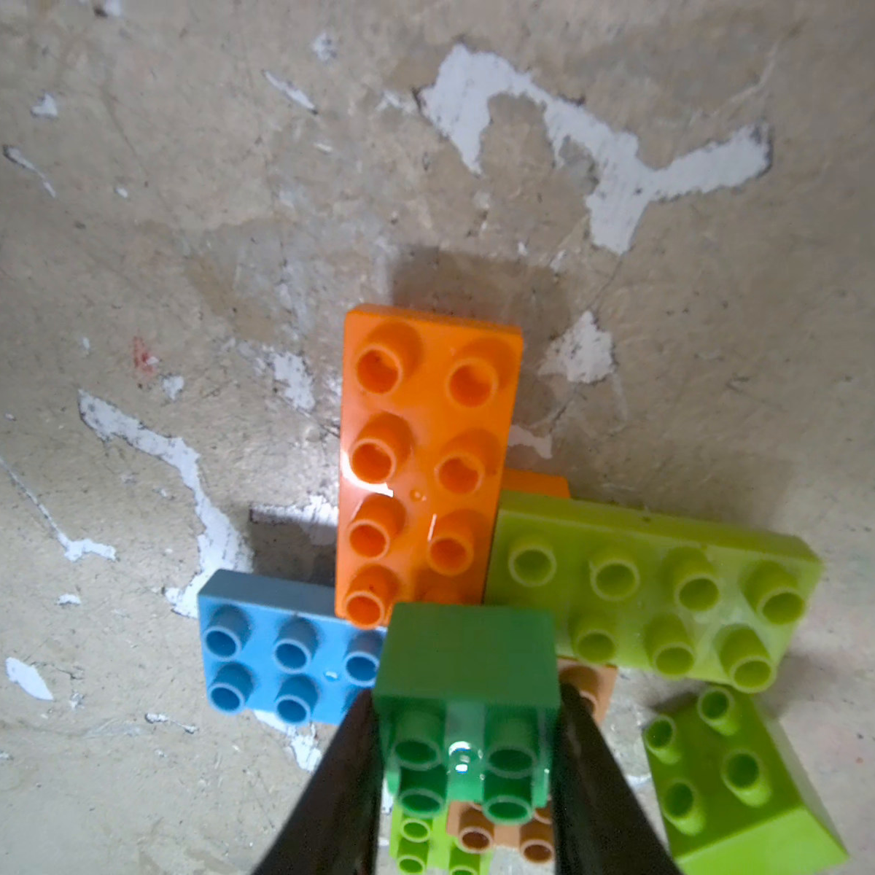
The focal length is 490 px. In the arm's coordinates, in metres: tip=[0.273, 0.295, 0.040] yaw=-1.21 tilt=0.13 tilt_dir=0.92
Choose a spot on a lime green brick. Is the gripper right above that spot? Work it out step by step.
Lime green brick: at (674, 596)
Spot straight below the gripper: (462, 715)
Error right in the image ≈ 0.040 m
Error up in the image ≈ 0.020 m
Image right, in the arm's axes = (cos(yaw), sin(yaw)) = (cos(-1.21), sin(-1.21)) = (0.353, -0.936)
Image up, in the arm's axes = (-sin(yaw), cos(yaw)) = (0.936, 0.353)
Move = error right · image right + error up · image up = 0.040 · (0.353, -0.936) + 0.020 · (0.936, 0.353) = (0.033, -0.030) m
New position = tip + move = (0.273, 0.295) + (0.033, -0.030) = (0.306, 0.265) m
Distance to move = √(0.033² + (-0.030)²) = 0.045 m
Lined up (within 0.02 m)? 0.045 ≥ 0.02, so no
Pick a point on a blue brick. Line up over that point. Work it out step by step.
Blue brick: at (289, 660)
Spot straight below the gripper: (462, 715)
Error right in the image ≈ -0.041 m
Error up in the image ≈ -0.004 m
Image right, in the arm's axes = (cos(yaw), sin(yaw)) = (cos(-1.21), sin(-1.21)) = (0.353, -0.936)
Image up, in the arm's axes = (-sin(yaw), cos(yaw)) = (0.936, 0.353)
Move = error right · image right + error up · image up = -0.041 · (0.353, -0.936) + (-0.004) · (0.936, 0.353) = (-0.018, 0.037) m
New position = tip + move = (0.273, 0.295) + (-0.018, 0.037) = (0.255, 0.332) m
Distance to move = √((-0.018)² + 0.037²) = 0.041 m
Already lined up (within 0.02 m)? 0.041 ≥ 0.02, so no
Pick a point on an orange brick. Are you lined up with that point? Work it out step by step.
Orange brick: at (430, 369)
Spot straight below the gripper: (462, 715)
Error right in the image ≈ -0.007 m
Error up in the image ≈ 0.060 m
Image right, in the arm's axes = (cos(yaw), sin(yaw)) = (cos(-1.21), sin(-1.21)) = (0.353, -0.936)
Image up, in the arm's axes = (-sin(yaw), cos(yaw)) = (0.936, 0.353)
Move = error right · image right + error up · image up = -0.007 · (0.353, -0.936) + 0.060 · (0.936, 0.353) = (0.054, 0.028) m
New position = tip + move = (0.273, 0.295) + (0.054, 0.028) = (0.327, 0.323) m
Distance to move = √(0.054² + 0.028²) = 0.061 m
Lined up (within 0.02 m)? 0.061 ≥ 0.02, so no
